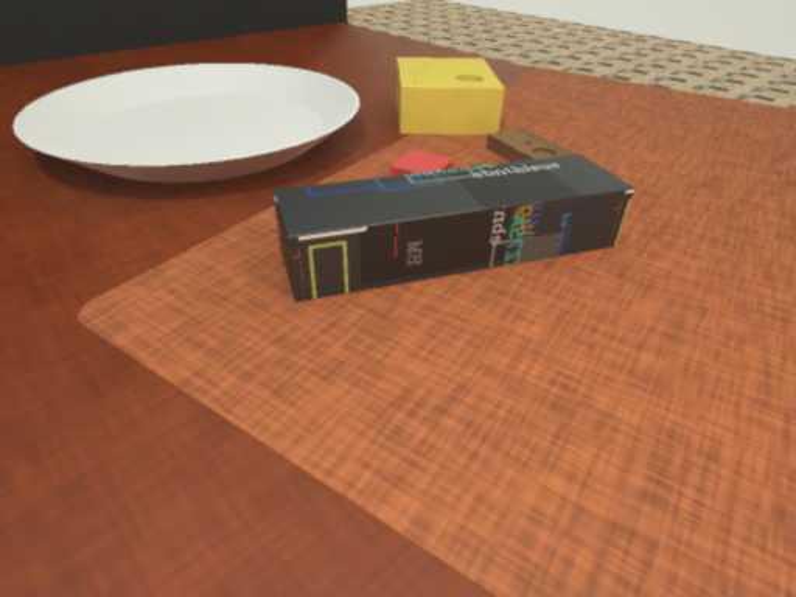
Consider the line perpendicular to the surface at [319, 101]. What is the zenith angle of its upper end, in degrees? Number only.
37
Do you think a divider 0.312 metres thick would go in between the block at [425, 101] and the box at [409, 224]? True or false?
False
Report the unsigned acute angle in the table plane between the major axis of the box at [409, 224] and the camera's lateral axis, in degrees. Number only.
18
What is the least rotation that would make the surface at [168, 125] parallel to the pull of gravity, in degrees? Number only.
90
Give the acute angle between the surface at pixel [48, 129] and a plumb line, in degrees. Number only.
53
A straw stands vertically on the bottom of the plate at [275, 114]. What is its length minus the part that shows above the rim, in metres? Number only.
0.023
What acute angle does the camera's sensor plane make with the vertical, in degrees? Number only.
37
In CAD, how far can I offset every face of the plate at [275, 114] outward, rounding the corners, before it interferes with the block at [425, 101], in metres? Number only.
0.037
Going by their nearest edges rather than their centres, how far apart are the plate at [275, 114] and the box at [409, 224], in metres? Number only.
0.078
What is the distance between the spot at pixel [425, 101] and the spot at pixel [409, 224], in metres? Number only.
0.238
